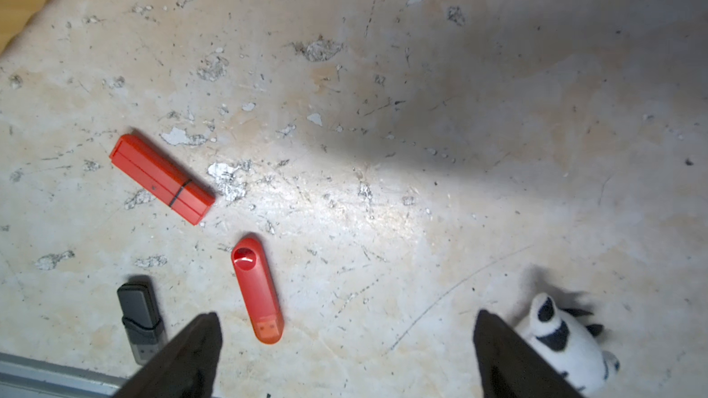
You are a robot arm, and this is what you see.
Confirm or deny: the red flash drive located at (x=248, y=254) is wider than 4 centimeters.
No.
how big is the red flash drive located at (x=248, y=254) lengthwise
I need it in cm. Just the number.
6.6
